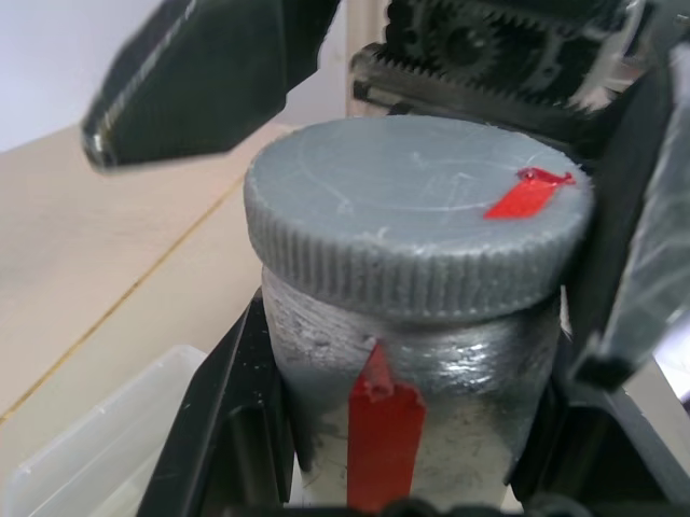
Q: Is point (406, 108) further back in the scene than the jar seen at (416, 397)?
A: Yes.
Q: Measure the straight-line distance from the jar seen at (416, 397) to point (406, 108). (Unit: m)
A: Straight-line distance, the jar seen at (416, 397) to point (406, 108): 0.070 m.
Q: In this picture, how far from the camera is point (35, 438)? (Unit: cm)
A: Point (35, 438) sits 22.8 cm from the camera.
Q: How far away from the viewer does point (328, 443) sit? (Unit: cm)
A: Seen from the camera, point (328, 443) lies at a depth of 6.4 cm.
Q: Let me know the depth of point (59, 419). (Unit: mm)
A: The distance between the lens and point (59, 419) is 240 mm.
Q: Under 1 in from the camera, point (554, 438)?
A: No.
